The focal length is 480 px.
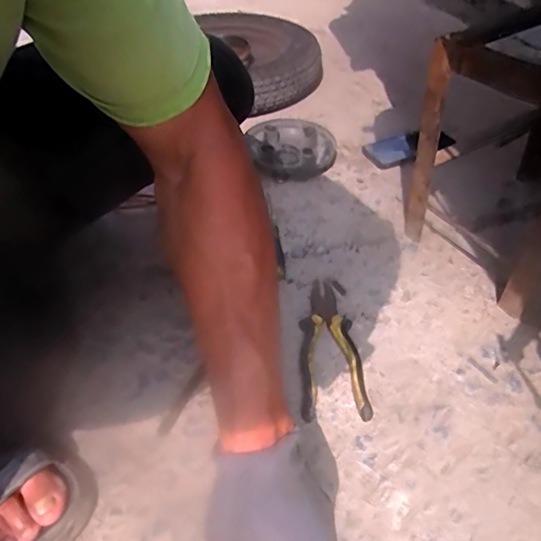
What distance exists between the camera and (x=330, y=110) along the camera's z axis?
103.7 cm

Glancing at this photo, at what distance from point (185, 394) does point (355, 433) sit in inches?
7.72

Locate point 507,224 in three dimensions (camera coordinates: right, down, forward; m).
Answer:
(0.390, -0.075, 0.788)

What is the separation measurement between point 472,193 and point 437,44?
31.7cm

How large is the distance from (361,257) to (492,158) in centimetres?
25.7

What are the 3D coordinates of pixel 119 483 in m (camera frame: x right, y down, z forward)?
(-0.150, 0.212, 0.476)

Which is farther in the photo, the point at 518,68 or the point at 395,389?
the point at 395,389

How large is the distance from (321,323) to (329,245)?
173mm

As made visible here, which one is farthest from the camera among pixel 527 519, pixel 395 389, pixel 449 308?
pixel 449 308

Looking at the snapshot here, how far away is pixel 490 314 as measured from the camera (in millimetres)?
614

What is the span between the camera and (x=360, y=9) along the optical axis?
152.5cm

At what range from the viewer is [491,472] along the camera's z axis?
0.47 m

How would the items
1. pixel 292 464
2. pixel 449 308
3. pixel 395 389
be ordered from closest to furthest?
1. pixel 292 464
2. pixel 395 389
3. pixel 449 308

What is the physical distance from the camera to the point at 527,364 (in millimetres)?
559

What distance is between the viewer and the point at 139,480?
1.571ft

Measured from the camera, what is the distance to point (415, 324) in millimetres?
600

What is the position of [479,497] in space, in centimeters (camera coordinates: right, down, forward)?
(19.6, 21.3, 44.8)

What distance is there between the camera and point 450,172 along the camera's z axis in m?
0.79

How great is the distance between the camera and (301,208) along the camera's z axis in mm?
776

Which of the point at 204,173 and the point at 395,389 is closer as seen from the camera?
the point at 204,173

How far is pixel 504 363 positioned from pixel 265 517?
383 millimetres

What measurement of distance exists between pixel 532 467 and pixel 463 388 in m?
0.10
